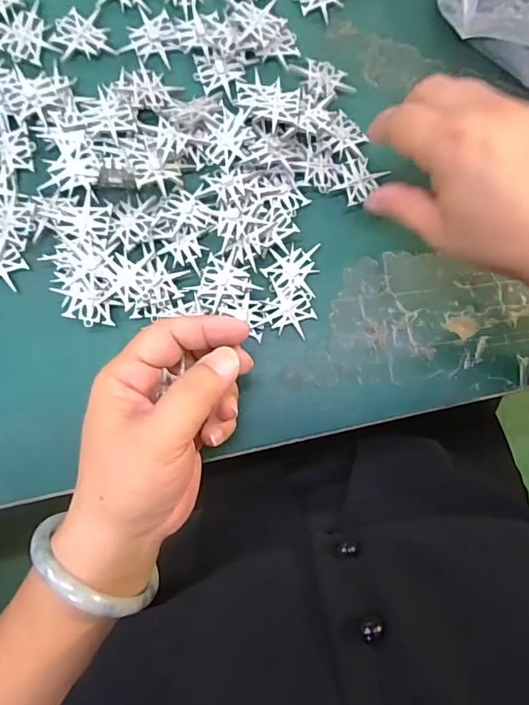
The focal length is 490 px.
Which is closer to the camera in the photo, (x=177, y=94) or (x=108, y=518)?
(x=108, y=518)

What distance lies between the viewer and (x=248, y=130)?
1.036 ft

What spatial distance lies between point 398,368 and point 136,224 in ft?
0.601

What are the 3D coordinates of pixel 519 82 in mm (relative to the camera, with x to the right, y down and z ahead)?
(170, -177, 330)

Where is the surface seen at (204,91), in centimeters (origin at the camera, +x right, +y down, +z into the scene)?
(-3.6, -16.2, 32.9)

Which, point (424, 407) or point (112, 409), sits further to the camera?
point (424, 407)

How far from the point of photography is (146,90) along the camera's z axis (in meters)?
0.323

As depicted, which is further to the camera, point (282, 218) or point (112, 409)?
point (282, 218)

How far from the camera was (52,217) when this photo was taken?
308 mm

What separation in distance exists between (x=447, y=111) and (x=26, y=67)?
252mm

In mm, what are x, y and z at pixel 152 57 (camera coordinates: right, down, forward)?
(-68, -182, 332)

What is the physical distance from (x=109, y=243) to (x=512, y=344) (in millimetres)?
261

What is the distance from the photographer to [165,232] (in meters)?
0.310

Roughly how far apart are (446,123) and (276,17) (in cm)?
16.3

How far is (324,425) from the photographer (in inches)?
11.91

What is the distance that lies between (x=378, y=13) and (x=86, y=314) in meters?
0.274

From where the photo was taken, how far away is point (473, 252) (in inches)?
9.44

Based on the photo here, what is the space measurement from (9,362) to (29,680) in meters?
0.174

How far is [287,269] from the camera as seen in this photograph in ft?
1.020

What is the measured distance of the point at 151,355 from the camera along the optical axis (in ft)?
0.790

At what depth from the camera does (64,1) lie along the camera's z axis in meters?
0.336
